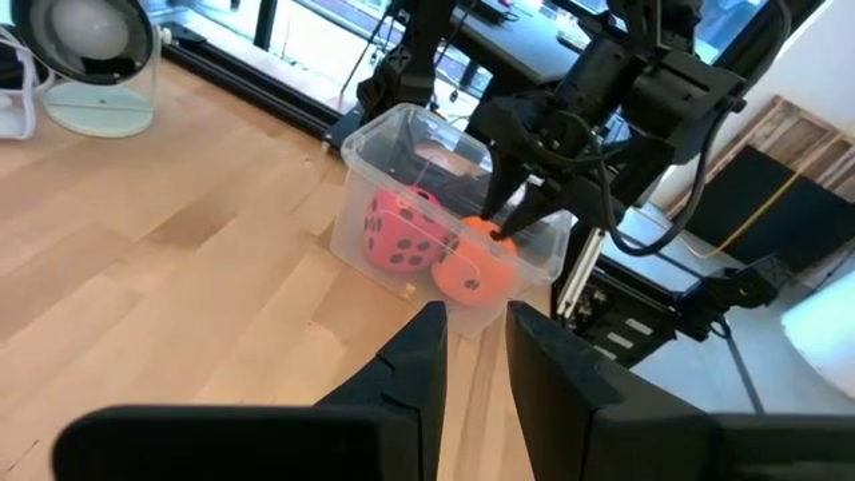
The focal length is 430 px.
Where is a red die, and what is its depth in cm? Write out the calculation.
Pixel: (402, 234)
Edges: (365, 215), (432, 262)
Span in pixels = √((432 - 365)² + (262 - 215)²) = 82 px
Physical span ≈ 9.1 cm
Distance = focal length · physical span / span in pixels = 430 · 9.1 / 82 = 47.7 cm
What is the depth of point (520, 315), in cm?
9.7
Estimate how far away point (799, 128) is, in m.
3.166
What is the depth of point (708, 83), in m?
0.338
